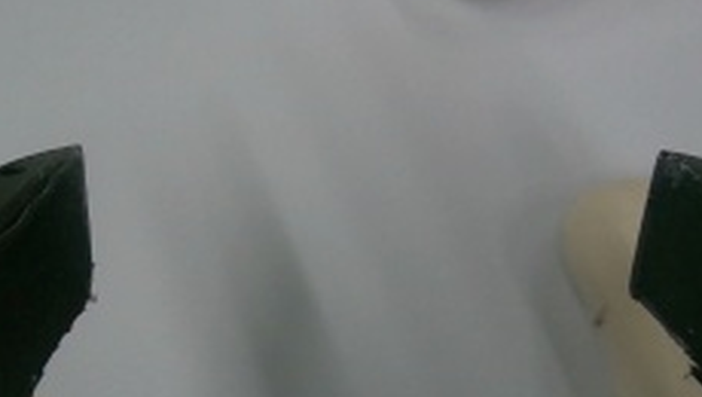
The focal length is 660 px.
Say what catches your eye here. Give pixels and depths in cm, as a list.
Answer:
- soap [624, 395]: 18.3 cm

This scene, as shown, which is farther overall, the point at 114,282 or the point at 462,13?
the point at 462,13

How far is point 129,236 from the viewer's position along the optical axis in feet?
0.62

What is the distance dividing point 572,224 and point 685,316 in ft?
0.37

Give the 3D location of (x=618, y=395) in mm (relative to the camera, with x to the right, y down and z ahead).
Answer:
(69, 51, 182)

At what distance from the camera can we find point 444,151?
0.20 metres

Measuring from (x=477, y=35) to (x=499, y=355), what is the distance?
10.3 centimetres

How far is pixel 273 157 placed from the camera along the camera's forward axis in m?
0.20

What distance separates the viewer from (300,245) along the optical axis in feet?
0.62

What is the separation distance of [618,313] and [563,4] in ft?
0.34

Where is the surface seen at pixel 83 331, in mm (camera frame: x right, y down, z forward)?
(-73, 36, 178)

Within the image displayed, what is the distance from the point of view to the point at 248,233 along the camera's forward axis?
0.626 ft

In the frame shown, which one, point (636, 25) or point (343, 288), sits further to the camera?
point (636, 25)

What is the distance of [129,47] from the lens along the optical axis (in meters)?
0.21

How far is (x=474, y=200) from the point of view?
199 millimetres

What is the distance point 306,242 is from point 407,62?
69 millimetres

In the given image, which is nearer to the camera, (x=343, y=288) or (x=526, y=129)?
(x=343, y=288)

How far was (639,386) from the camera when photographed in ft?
0.60
